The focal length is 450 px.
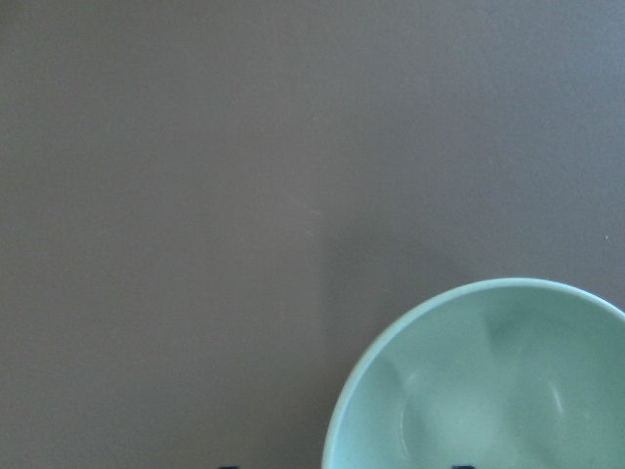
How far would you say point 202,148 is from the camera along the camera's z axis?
22.4 centimetres

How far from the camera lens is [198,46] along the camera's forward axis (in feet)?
0.749

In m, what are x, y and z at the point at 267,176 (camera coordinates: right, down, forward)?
(-0.023, -0.030, 0.225)

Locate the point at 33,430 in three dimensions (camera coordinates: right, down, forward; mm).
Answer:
(-130, 90, 210)

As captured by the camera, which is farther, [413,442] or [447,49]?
[447,49]

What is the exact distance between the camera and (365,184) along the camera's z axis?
22.8 cm

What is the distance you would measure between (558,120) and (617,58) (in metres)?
0.050

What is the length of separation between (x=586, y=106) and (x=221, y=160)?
0.193m

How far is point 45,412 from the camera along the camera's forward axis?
21.1 centimetres

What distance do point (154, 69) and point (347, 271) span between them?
5.45 inches

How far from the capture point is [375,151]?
0.752 ft

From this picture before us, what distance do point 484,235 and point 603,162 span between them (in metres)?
0.076

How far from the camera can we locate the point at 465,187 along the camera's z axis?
9.09 inches

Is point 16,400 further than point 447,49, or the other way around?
point 447,49

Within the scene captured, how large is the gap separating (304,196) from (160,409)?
0.122 metres

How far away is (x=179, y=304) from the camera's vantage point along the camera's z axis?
218mm

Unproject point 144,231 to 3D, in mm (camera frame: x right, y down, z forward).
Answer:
(-81, -3, 219)

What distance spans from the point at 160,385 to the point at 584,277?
0.217 metres

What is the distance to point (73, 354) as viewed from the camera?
213 millimetres

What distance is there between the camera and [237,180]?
0.734ft
